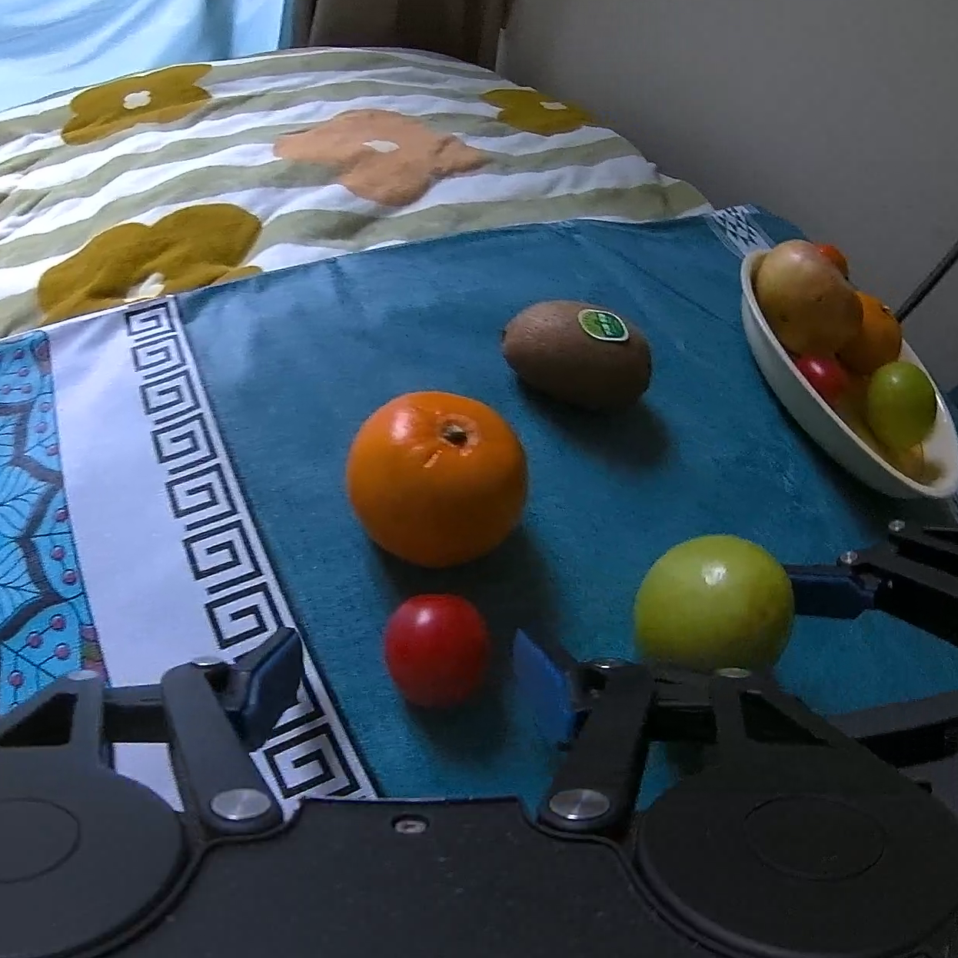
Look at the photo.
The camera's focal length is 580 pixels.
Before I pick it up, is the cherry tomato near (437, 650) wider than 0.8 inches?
yep
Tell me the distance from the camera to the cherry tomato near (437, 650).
6.2 inches.
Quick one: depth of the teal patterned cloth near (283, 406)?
I'd estimate 8.7 inches.
